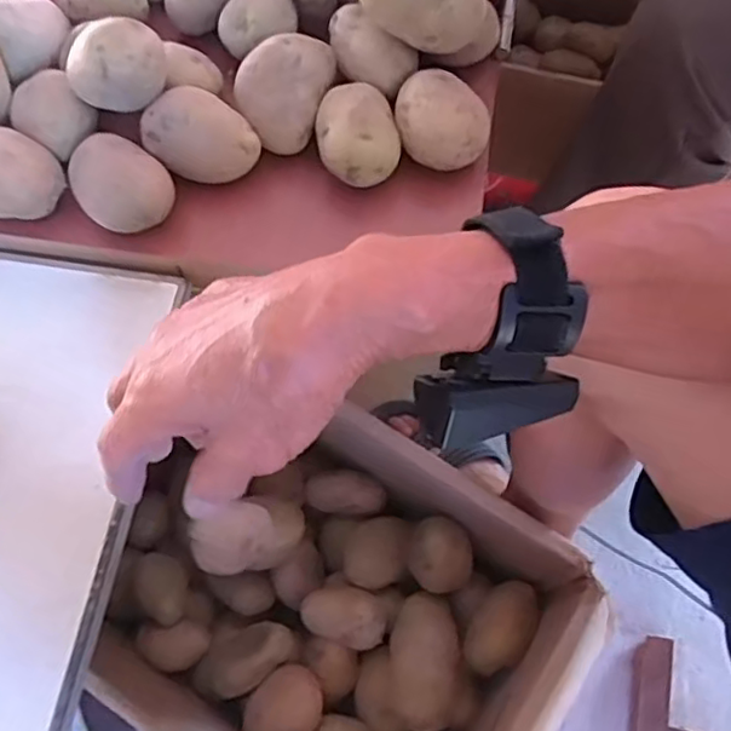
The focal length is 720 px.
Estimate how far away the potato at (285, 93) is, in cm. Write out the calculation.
Edges: (309, 36), (263, 147)
True span ≈ 8.0 cm
Span in the image = √((309 - 263)² + (147 - 36)²) = 120 px
Depth = focal length × true span / span in the image = 720 × 8.0 / 120 = 48.0 cm
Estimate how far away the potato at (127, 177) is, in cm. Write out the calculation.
Edges: (68, 182), (174, 182)
True span ≈ 6.7 cm
Span in the image = 174 - 68 = 106 px
Depth = focal length × true span / span in the image = 720 × 6.7 / 106 = 45.5 cm
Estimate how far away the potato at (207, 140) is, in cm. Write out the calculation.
Edges: (156, 100), (244, 175)
True span ≈ 7.5 cm
Span in the image = √((244 - 156)² + (175 - 100)²) = 116 px
Depth = focal length × true span / span in the image = 720 × 7.5 / 116 = 46.6 cm
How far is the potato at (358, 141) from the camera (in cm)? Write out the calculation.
Edges: (358, 82), (358, 188)
True span ≈ 6.9 cm
Span in the image = 188 - 82 = 106 px
Depth = focal length × true span / span in the image = 720 × 6.9 / 106 = 46.9 cm
